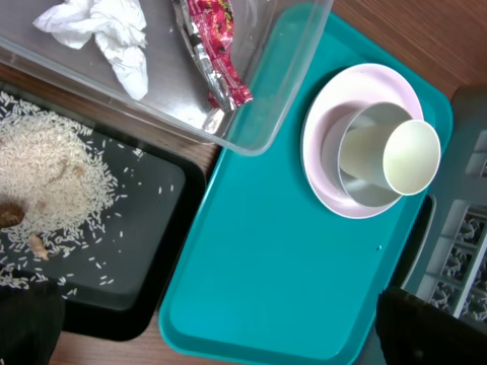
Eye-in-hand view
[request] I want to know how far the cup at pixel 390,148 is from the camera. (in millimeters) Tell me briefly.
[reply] The depth of the cup at pixel 390,148 is 317 millimeters.
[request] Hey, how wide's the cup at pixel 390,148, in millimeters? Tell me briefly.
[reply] The cup at pixel 390,148 is approximately 97 millimeters in width.
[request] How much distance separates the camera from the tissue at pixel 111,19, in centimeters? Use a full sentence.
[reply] The tissue at pixel 111,19 has a depth from the camera of 24.6 centimeters.
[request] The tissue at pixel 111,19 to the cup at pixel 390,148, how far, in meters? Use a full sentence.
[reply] As the crow flies, the tissue at pixel 111,19 to the cup at pixel 390,148 is 0.271 meters.
